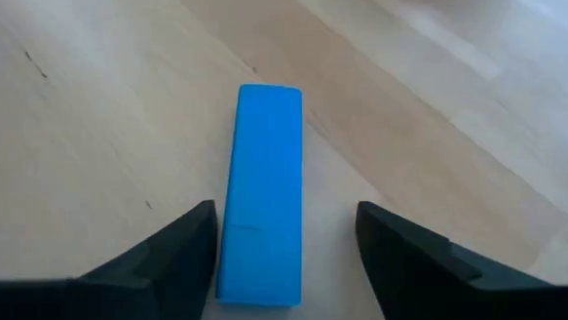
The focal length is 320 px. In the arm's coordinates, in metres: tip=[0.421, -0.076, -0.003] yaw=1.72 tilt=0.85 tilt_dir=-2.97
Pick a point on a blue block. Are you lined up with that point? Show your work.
Blue block: pixel (260, 276)
Where the gripper would land if lowered vertically: (288, 216)
Error right in the image ≈ -0.010 m
Error up in the image ≈ -0.021 m
Image right, in the arm's axes = (cos(yaw), sin(yaw)) = (cos(1.72), sin(1.72)) = (-0.149, 0.989)
Image up, in the arm's axes = (-sin(yaw), cos(yaw)) = (-0.989, -0.149)
Move = error right * image right + error up * image up = -0.010 * (-0.149, 0.989) + (-0.021) * (-0.989, -0.149) = (0.022, -0.007) m
New position = tip + move = (0.421, -0.076) + (0.022, -0.007) = (0.443, -0.083) m
Length of the move = sqrt(0.022^2 + (-0.007)^2) = 0.023 m
Lined up (within 0.02 m)? 0.023 >= 0.02, so no
